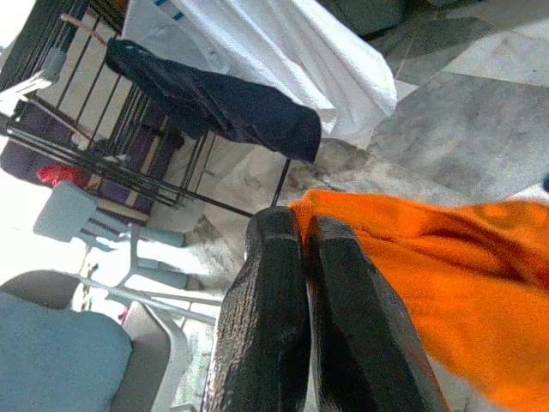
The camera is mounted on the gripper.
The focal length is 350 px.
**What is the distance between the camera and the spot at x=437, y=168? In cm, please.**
It's roughly 87.3 centimetres from the lens.

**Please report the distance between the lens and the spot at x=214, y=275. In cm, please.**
Depth: 134.7 centimetres.

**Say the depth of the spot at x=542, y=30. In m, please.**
I'd estimate 0.827 metres.

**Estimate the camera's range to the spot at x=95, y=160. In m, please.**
Roughly 1.171 metres.

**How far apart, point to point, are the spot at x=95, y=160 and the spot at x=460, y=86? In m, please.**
Close to 1.149 metres.

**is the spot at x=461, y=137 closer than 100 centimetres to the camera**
yes

